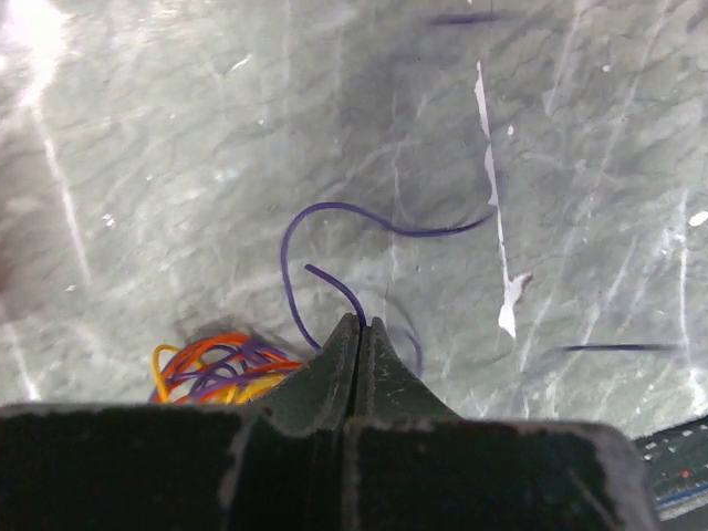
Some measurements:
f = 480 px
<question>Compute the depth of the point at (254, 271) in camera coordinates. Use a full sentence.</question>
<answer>The depth of the point at (254, 271) is 17.1 centimeters.</answer>
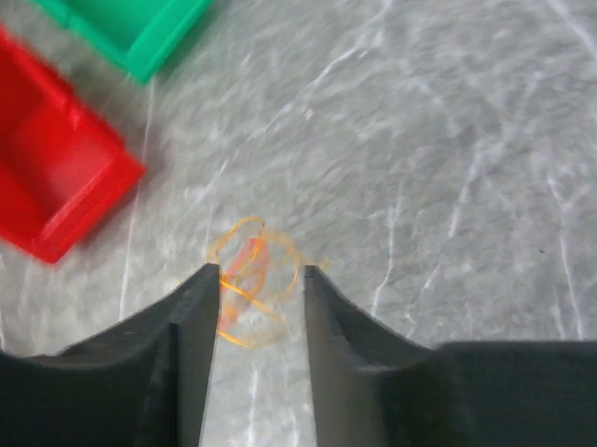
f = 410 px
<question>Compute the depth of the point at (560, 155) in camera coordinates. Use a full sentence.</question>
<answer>The depth of the point at (560, 155) is 32.6 centimeters.</answer>
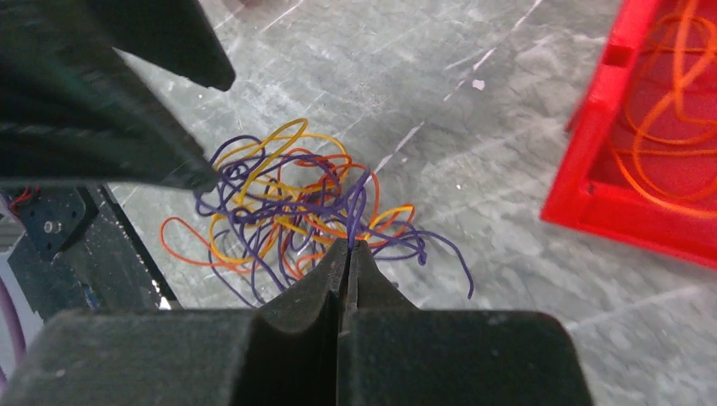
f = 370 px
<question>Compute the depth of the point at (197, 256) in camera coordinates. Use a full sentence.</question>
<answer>The depth of the point at (197, 256) is 27.3 centimeters.</answer>
